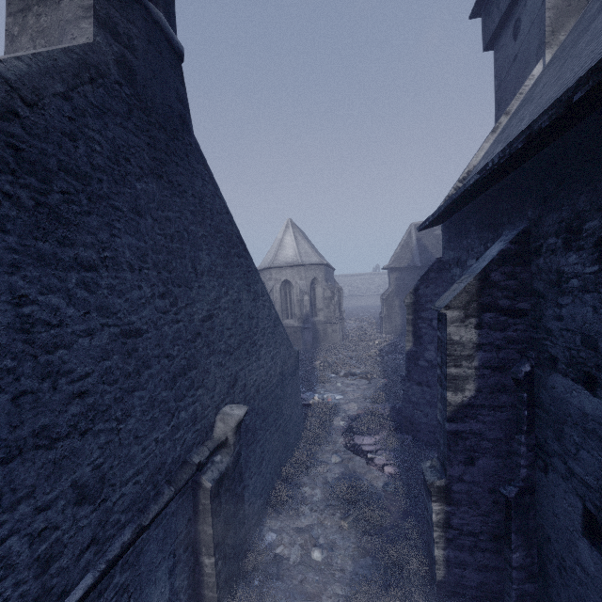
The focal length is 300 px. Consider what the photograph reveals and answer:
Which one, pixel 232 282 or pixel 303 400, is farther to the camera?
pixel 303 400

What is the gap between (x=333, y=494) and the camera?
7551 mm

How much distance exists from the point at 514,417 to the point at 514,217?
313 centimetres

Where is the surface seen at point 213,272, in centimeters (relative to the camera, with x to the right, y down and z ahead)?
(-165, -54, 565)

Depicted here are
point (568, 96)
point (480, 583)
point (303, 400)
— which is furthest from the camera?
point (303, 400)

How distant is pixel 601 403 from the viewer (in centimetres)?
323

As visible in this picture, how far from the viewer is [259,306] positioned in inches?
304

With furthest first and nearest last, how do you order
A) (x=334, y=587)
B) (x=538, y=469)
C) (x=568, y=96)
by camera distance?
(x=334, y=587)
(x=538, y=469)
(x=568, y=96)

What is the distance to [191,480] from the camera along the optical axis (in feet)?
15.6

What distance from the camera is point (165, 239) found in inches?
172

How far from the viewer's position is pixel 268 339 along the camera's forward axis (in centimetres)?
823

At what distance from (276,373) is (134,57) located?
23.8 feet

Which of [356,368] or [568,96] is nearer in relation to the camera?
[568,96]

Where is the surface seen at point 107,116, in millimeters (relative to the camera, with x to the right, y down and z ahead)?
(-2197, -2101, 3422)

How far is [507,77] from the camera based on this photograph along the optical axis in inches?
388

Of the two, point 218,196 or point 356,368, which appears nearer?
point 218,196

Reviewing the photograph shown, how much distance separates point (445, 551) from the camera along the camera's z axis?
16.1 feet

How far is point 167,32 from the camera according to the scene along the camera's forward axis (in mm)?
4703

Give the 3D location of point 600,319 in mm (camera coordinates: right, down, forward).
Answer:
(3178, 195, 3193)

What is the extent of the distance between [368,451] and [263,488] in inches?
152

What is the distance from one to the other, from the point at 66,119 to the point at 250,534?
7941 mm

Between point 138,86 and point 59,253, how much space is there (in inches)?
106

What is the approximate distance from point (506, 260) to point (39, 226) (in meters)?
5.68
